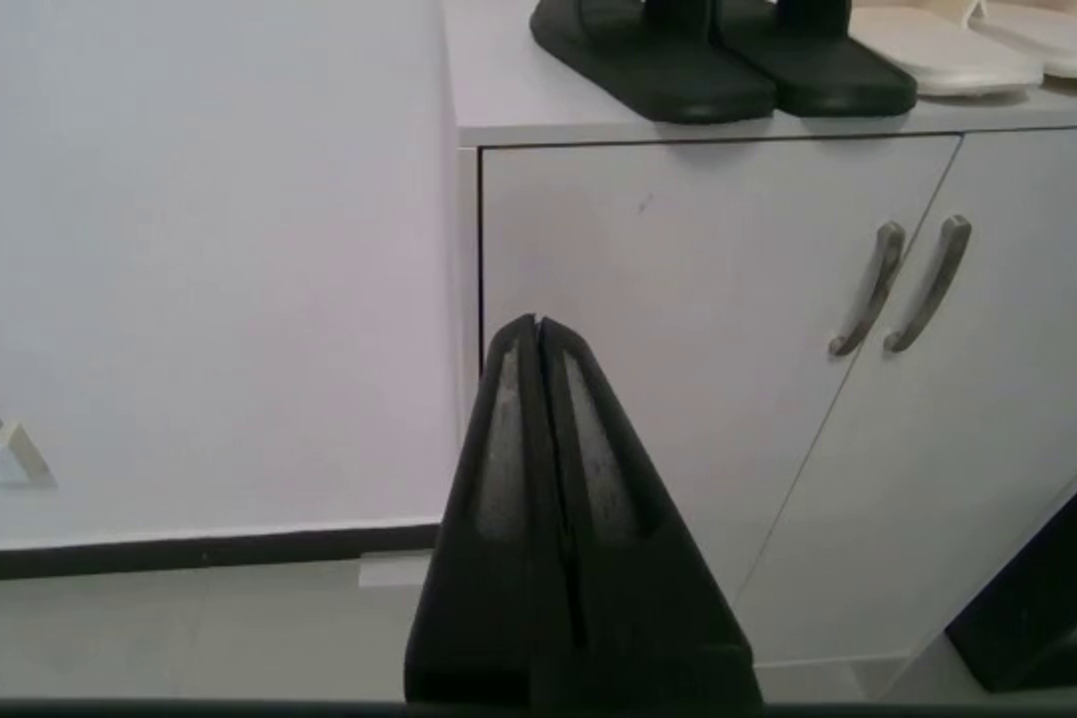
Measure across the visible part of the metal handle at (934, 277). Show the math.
True span ≈ 9.0 cm
Opposite edges: (898, 351), (964, 219)
Apparent span = √((964 - 898)² + (351 - 219)²) = 148 px
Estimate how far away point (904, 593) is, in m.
0.642
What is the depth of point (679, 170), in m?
0.325
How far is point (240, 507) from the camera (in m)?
0.876
